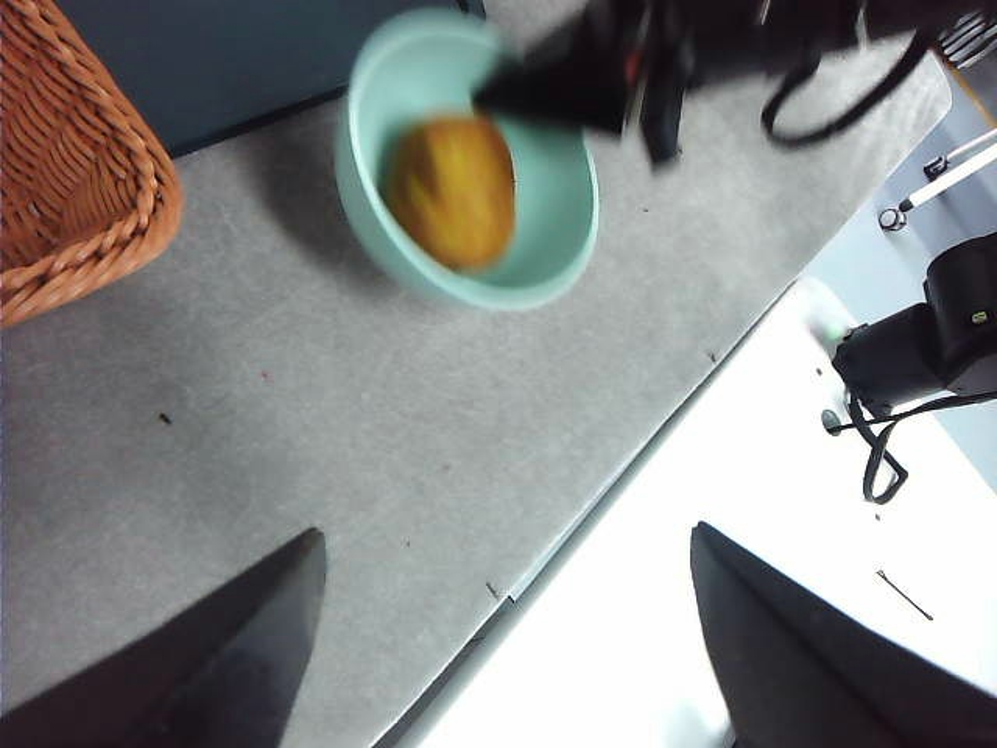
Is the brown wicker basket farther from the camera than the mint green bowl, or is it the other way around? the mint green bowl
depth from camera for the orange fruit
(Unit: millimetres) 316 mm
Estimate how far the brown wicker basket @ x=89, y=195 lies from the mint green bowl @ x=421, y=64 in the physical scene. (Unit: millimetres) 151 mm
